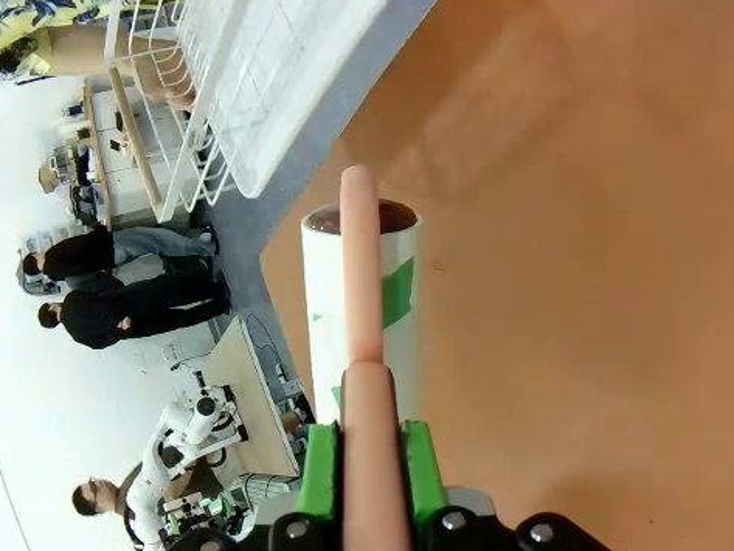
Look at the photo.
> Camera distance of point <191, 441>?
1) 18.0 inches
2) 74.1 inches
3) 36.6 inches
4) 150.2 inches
2)
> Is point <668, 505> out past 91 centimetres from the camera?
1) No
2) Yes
1)
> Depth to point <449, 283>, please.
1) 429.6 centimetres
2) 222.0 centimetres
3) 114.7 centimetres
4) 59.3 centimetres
4)
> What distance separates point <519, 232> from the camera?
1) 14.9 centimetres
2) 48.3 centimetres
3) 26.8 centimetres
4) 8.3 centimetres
2)
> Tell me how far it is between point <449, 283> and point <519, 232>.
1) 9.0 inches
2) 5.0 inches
2)
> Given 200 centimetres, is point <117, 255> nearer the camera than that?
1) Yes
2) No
2)
